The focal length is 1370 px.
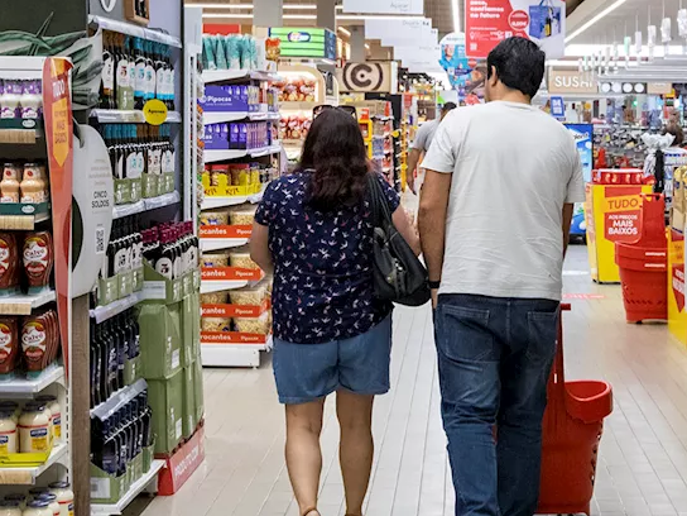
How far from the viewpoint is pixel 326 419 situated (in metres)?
7.55

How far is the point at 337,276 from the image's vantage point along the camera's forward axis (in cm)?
480

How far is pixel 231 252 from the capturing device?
1003cm

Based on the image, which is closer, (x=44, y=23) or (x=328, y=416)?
(x=44, y=23)

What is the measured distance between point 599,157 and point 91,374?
1404 cm

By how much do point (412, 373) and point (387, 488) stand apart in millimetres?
3057

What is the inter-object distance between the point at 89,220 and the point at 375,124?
1534 cm

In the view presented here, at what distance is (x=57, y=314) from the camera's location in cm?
509

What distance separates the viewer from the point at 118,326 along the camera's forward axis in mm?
5734

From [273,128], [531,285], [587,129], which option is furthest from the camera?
[587,129]

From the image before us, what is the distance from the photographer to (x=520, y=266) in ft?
14.9

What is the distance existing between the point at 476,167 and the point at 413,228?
44 cm

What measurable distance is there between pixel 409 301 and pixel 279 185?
622 mm

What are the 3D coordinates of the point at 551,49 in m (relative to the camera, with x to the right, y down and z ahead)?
(2.89, -2.89, 18.79)

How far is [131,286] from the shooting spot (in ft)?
19.2

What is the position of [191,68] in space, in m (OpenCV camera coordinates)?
(-0.79, -0.98, 7.11)

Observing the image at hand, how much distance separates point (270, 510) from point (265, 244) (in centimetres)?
148

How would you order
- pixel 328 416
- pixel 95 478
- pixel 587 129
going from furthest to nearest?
1. pixel 587 129
2. pixel 328 416
3. pixel 95 478

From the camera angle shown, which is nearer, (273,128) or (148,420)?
(148,420)

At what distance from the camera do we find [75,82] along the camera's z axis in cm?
512

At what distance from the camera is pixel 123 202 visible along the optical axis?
5.70 metres

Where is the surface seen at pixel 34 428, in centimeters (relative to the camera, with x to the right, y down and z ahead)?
(-109, 60, 495)
